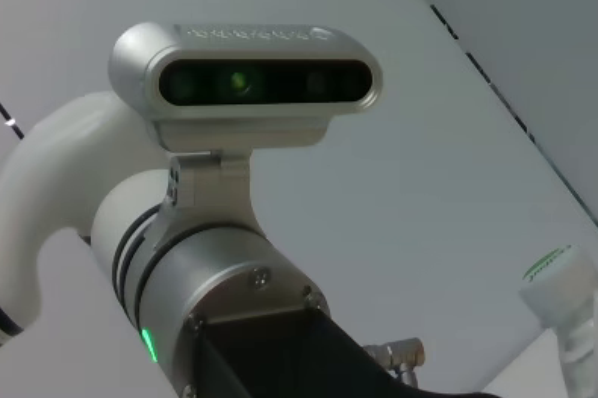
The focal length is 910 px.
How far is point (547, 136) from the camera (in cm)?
93.9
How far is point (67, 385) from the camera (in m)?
0.799
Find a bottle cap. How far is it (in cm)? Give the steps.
Position in the image: (565, 280)
Edges: (530, 307), (590, 260)
Size in pixels = √((590 - 530)² + (307 - 260)²) = 76 px
Actual size ≈ 3.0 cm
Distance from the camera = focal length · actual size / size in pixels = 910 · 3.0 / 76 = 35.9 cm
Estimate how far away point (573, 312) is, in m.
0.365
